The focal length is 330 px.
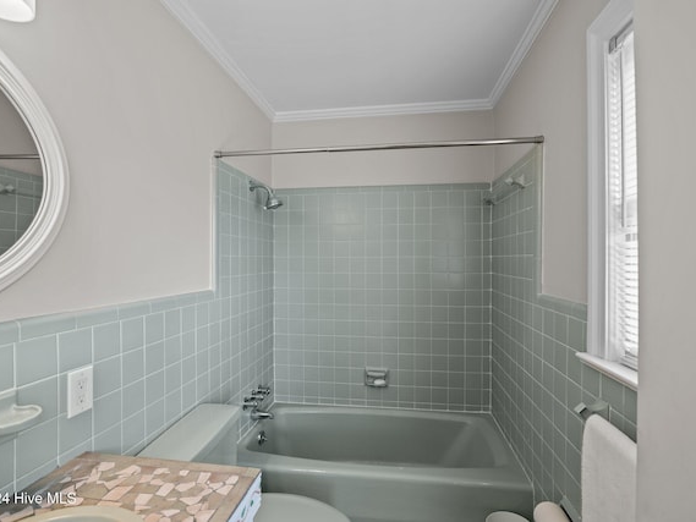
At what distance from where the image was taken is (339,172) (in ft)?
8.31

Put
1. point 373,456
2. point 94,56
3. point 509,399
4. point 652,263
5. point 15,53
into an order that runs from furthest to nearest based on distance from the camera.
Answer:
point 373,456
point 509,399
point 94,56
point 15,53
point 652,263

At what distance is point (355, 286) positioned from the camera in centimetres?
251

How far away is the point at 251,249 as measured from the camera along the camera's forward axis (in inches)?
86.7

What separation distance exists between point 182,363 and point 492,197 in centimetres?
202

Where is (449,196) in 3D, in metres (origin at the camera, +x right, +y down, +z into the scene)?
(0.73, -0.47, 2.40)

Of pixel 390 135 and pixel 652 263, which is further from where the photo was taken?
pixel 390 135

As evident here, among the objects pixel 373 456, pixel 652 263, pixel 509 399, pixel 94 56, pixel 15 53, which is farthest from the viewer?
pixel 373 456

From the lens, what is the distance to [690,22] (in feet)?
0.66

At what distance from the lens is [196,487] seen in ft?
2.70

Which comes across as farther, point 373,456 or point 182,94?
point 373,456

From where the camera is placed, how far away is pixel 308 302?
2572 mm

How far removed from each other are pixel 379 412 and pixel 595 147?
2.03m

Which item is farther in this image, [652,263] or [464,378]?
[464,378]

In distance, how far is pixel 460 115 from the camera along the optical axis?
238cm

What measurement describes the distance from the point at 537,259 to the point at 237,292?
1.61m

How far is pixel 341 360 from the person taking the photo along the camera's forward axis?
8.27 feet

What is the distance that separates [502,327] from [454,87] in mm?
1566

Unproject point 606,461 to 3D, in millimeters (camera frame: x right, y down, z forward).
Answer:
(672, 522, 855)

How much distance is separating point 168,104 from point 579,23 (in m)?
1.58

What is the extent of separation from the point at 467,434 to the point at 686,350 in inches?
92.0

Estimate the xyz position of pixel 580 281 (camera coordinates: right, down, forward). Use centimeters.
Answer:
(83, 7, 117)

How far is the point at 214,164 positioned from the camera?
5.64ft
